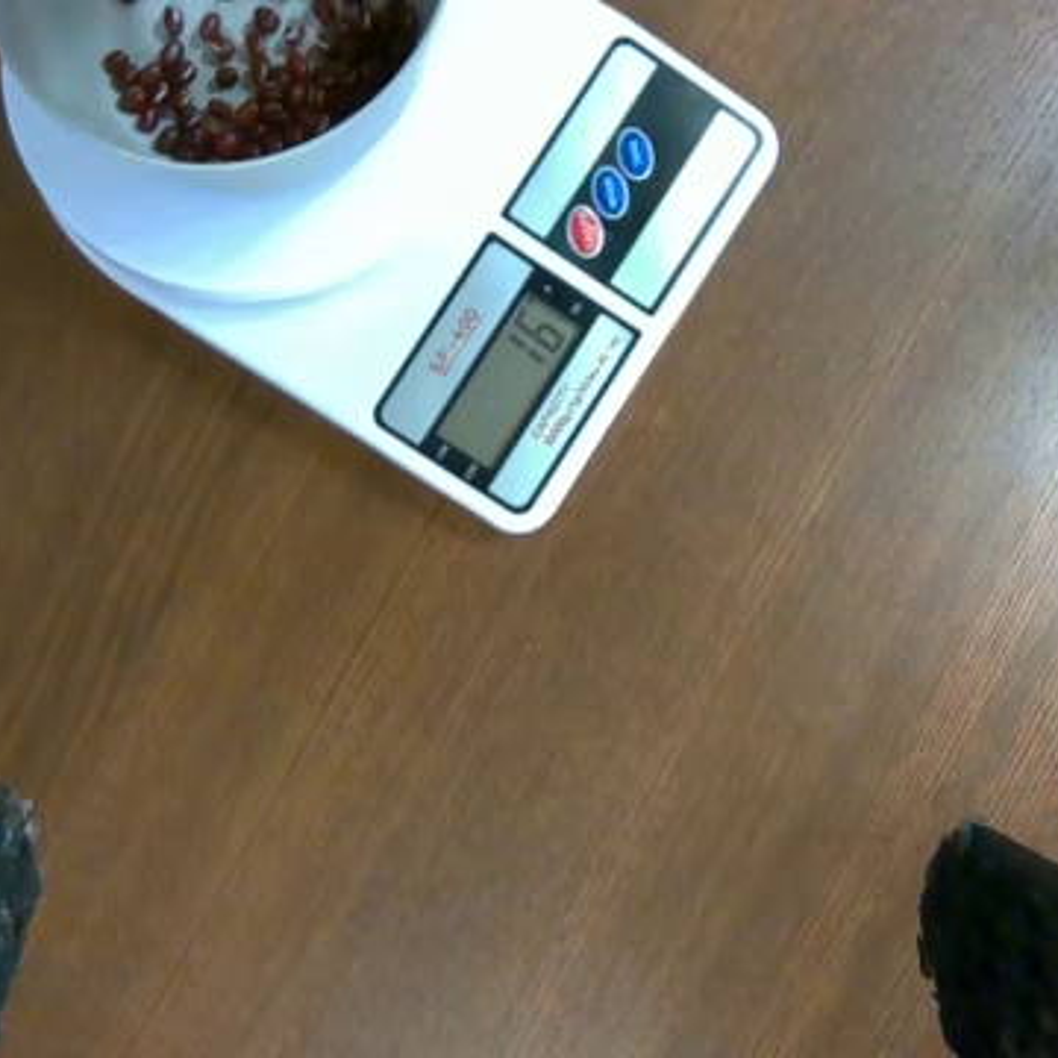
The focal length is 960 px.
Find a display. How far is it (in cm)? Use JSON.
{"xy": [536, 339], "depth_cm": 29.2}
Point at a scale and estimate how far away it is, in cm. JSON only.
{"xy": [451, 289], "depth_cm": 28.9}
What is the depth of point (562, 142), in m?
0.291
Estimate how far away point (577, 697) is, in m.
0.304
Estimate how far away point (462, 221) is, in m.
0.289
